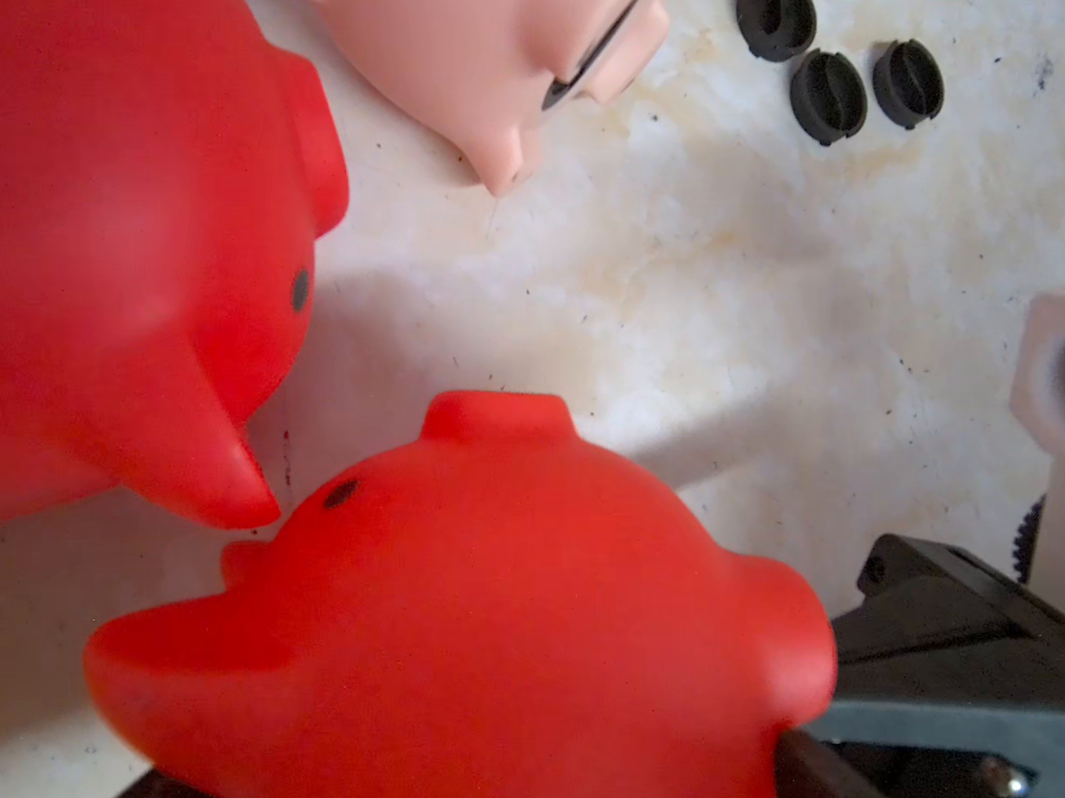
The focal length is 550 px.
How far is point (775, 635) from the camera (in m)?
0.09
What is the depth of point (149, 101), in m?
0.07
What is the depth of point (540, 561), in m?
0.08
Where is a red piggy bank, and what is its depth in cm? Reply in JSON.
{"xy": [482, 693], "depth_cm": 7.3}
